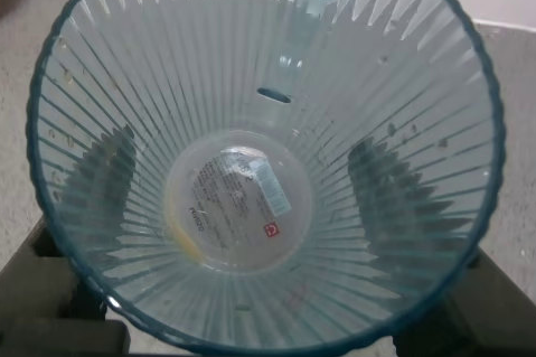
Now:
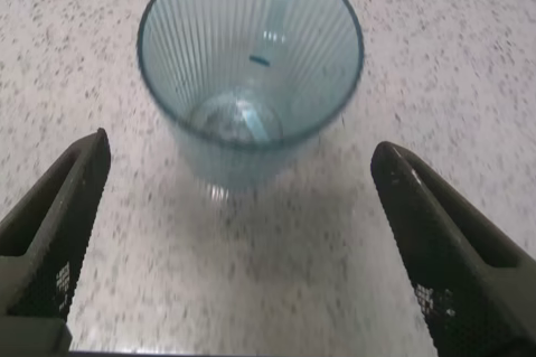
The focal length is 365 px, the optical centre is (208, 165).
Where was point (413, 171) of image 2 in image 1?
on the gripper
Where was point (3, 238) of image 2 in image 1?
on the gripper
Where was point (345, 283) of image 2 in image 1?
out of view
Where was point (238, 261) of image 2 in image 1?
out of view
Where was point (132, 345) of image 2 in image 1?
out of view
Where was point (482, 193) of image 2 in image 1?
out of view
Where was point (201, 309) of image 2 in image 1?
out of view
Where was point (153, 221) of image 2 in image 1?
out of view
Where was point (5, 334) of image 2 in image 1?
on the gripper
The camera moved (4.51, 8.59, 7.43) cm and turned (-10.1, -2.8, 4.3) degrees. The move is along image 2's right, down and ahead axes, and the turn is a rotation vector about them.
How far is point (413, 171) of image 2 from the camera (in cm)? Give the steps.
Same point in image 1: it moves with the camera, so can't triangulate
Estimated depth ≈ 10.1 cm
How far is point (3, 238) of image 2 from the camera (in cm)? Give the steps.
Same point in image 1: it moves with the camera, so can't triangulate
Estimated depth ≈ 8.1 cm
